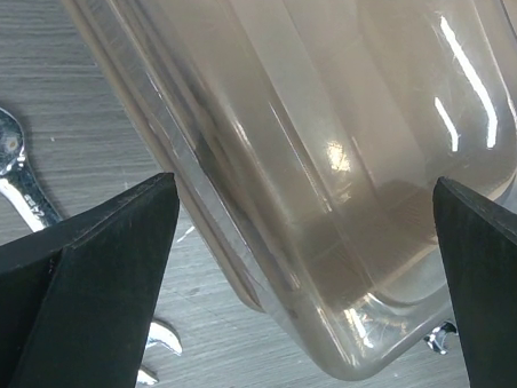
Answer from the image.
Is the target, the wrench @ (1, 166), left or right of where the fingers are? The answer is left.
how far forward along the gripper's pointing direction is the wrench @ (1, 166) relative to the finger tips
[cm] That'd be 7.9 centimetres.
